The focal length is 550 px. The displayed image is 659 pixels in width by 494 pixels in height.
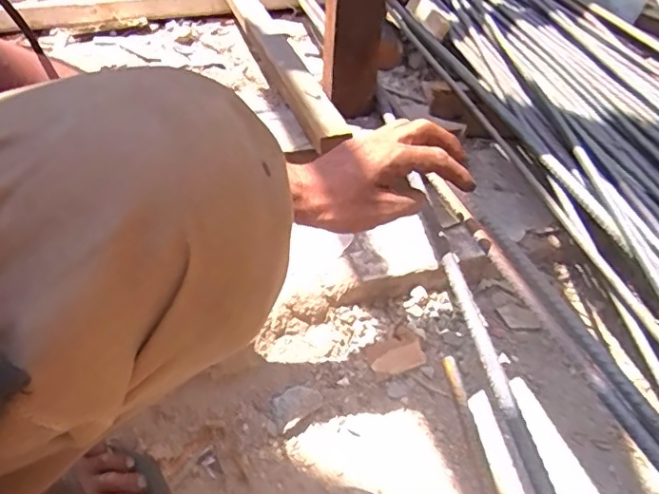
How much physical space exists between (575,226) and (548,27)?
18.16 inches

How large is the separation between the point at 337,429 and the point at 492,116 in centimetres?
43.0

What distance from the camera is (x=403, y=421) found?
1.803 ft

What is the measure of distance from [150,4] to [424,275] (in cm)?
80.0

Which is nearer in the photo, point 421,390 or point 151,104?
point 151,104

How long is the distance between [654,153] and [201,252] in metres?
0.639

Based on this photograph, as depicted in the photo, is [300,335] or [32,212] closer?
[32,212]

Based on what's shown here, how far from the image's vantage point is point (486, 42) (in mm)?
826

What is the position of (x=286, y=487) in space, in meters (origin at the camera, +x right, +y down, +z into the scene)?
(-0.039, 0.218, 0.502)

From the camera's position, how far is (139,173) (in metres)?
0.176

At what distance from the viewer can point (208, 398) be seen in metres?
0.548

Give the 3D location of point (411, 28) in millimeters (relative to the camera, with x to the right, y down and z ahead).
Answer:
(132, -355, 900)

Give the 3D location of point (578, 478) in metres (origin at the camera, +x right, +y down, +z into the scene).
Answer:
(0.228, 0.212, 0.512)

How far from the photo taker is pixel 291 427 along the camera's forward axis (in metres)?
0.538

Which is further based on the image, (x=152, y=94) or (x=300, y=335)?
(x=300, y=335)

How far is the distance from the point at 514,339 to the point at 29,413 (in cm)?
53.7

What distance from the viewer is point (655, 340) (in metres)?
0.462

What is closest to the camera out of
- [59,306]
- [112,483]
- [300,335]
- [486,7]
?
[59,306]

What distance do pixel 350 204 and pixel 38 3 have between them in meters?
0.901

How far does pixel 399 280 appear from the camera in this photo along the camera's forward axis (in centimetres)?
61.8

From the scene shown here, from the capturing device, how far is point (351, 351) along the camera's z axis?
590mm

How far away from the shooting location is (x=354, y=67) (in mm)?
661

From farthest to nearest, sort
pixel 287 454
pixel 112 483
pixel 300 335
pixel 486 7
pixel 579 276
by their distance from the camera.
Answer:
1. pixel 486 7
2. pixel 579 276
3. pixel 300 335
4. pixel 287 454
5. pixel 112 483
